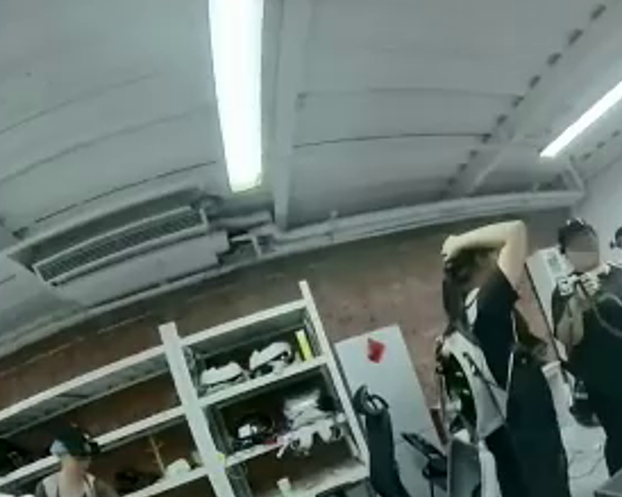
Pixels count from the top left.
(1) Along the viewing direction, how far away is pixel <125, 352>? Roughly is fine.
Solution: The distance from the camera to pixel <125, 352> is 298 centimetres.
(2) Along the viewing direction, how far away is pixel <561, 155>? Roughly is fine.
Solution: The distance from the camera to pixel <561, 155> is 352 centimetres.
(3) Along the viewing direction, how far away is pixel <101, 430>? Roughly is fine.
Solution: The distance from the camera to pixel <101, 430> is 266 centimetres.
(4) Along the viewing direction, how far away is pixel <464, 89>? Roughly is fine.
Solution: The distance from the camera to pixel <464, 89> is 246 centimetres.
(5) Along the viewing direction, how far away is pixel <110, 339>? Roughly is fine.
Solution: The distance from the camera to pixel <110, 339> is 302 centimetres.
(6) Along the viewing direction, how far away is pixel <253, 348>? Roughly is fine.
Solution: The distance from the camera to pixel <253, 348> is 294 centimetres.
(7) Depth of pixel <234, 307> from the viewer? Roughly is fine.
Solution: In this image, the depth of pixel <234, 307> is roughly 319 centimetres.
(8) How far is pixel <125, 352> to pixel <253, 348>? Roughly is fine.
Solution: Pixel <253, 348> lies at a distance from pixel <125, 352> of about 118 centimetres.
